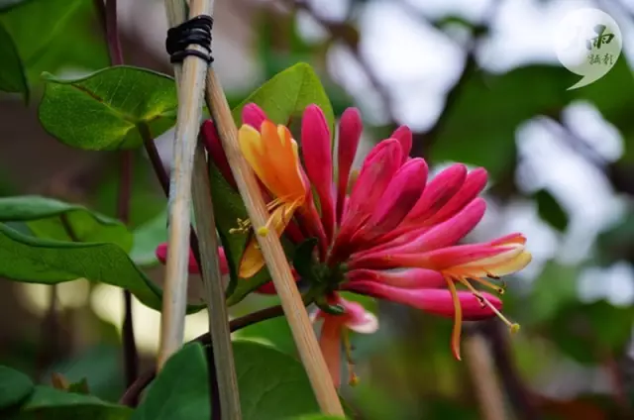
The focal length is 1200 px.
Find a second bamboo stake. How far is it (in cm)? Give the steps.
Location: (274, 255)
Edge pixels: (209, 70), (337, 415)
Span in the image = √((337 - 209)² + (415 - 70)²) = 368 px
Physical span ≈ 8.9 cm
Distance = focal length · physical span / span in the image = 1200 · 8.9 / 368 = 29.0 cm
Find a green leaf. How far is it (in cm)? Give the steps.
Location: (108, 107)
Edge pixels: (40, 115), (176, 100)
Span in the image = √((176 - 40)² + (115 - 100)²) = 137 px
Physical span ≈ 4.0 cm
Distance = focal length · physical span / span in the image = 1200 · 4.0 / 137 = 35.0 cm
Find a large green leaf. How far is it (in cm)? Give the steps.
Location: (279, 111)
Edge pixels: (228, 301), (299, 63)
Span in the image = √((299 - 228)² + (301 - 63)²) = 248 px
Physical span ≈ 7.3 cm
Distance = focal length · physical span / span in the image = 1200 · 7.3 / 248 = 35.3 cm
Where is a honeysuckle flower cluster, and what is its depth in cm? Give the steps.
Location: (371, 226)
Edge pixels: (205, 134), (517, 327)
Span in the image = √((517 - 205)² + (327 - 134)²) = 367 px
Physical span ≈ 10.5 cm
Distance = focal length · physical span / span in the image = 1200 · 10.5 / 367 = 34.3 cm
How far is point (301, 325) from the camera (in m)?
0.28
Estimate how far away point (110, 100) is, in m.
0.35
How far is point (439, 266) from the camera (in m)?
0.34
